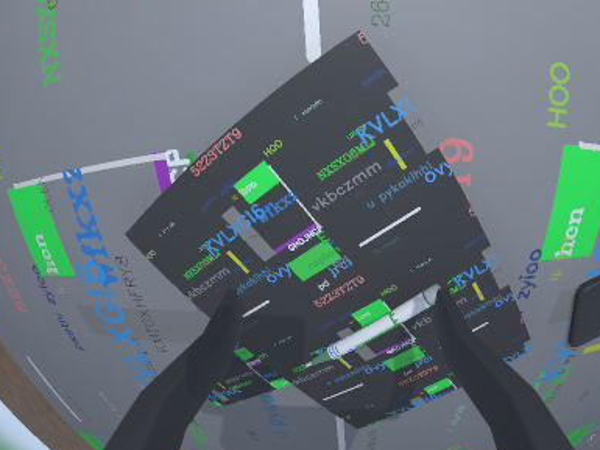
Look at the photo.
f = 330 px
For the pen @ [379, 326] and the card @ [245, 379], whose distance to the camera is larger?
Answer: the card
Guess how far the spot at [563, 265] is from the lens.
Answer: 16.3 centimetres
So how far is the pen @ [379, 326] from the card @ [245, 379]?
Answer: 12.3 centimetres
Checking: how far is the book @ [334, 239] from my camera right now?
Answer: 15.6 centimetres
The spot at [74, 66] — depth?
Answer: 13.9 centimetres
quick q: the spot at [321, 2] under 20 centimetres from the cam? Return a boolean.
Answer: true
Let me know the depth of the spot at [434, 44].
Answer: 12.3 centimetres
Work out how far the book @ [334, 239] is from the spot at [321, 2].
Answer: 11.0 centimetres
